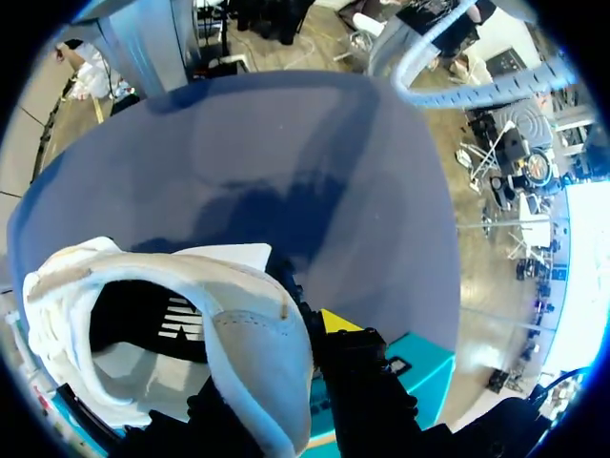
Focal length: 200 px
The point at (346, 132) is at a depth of 36 cm.
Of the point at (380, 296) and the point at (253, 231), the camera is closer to the point at (253, 231).
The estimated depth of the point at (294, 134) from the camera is 33 cm.
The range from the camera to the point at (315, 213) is 33 cm.
